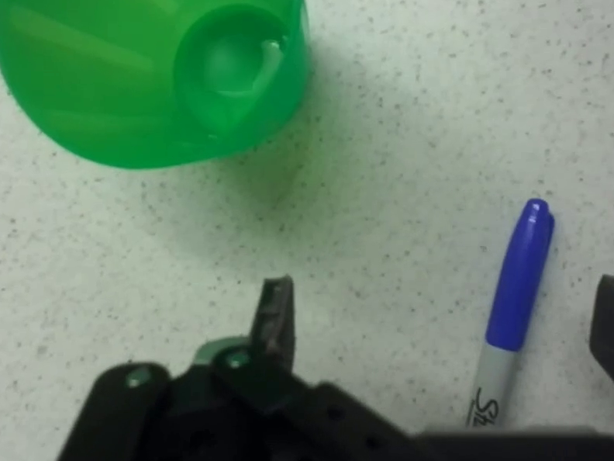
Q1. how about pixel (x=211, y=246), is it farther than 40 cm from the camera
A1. No.

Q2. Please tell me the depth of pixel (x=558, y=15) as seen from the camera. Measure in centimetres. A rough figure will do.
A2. 19 cm.

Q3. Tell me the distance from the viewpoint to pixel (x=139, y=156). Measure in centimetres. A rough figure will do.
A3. 15 cm.

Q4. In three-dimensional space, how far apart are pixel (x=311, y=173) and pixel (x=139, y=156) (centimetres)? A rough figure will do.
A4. 8 cm.

